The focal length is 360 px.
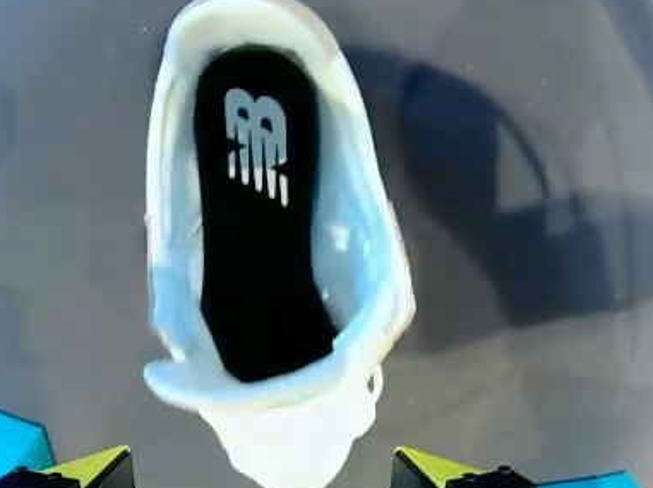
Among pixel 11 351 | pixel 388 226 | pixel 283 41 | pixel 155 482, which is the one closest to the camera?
pixel 283 41

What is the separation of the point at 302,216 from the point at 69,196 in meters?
0.161

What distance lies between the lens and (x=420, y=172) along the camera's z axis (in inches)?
8.72

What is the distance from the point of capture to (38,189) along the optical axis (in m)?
0.195

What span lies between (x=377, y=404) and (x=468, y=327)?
0.089 meters

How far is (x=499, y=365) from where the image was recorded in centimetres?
25.7

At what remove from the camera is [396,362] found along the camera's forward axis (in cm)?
24.6

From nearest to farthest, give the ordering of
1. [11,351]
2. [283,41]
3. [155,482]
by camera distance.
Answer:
[283,41] → [11,351] → [155,482]

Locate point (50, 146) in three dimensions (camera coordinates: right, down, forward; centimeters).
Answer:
(-18.2, -7.9, 19.1)

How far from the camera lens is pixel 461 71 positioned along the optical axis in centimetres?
21.1

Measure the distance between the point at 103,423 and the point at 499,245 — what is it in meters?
0.344

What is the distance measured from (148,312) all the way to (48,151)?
13.9cm

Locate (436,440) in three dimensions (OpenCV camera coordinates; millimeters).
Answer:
(100, 160, 266)

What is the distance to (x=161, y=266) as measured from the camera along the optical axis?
0.422ft

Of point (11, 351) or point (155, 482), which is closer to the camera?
point (11, 351)

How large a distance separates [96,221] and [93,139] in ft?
0.186

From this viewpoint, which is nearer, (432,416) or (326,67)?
(326,67)

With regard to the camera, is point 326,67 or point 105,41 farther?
point 105,41

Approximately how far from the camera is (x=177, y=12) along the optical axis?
0.186m

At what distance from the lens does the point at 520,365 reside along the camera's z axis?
0.259 m

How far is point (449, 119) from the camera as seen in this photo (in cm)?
21.7

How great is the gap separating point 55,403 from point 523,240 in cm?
40.3

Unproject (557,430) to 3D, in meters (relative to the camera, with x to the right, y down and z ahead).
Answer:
(0.251, 0.171, 0.283)
